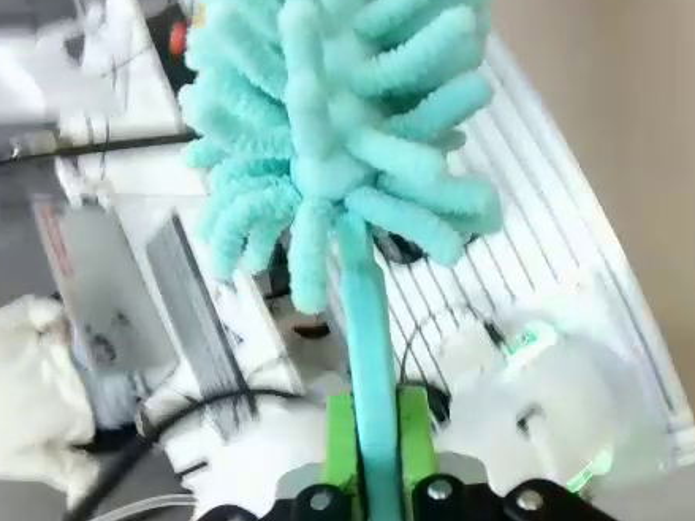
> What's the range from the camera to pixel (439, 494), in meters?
0.101 meters
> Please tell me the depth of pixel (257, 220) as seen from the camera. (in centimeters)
12.3 centimeters
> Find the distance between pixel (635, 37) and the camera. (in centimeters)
33.1 centimeters
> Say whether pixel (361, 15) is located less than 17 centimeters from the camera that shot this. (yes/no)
yes
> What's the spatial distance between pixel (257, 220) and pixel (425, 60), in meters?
0.049 meters
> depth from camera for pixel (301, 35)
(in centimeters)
10.4 centimeters
